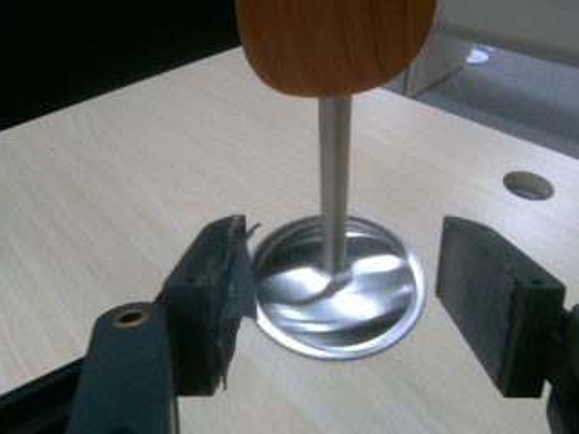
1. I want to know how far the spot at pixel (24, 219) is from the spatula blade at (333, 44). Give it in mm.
Around 370 mm, point to point.
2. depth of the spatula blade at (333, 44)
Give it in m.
0.181 m from the camera.
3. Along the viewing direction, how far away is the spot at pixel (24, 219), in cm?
40.2 cm, roughly.
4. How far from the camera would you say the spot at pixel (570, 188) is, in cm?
The camera is 39.0 cm from the spot at pixel (570, 188).
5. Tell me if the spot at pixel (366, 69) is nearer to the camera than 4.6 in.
no
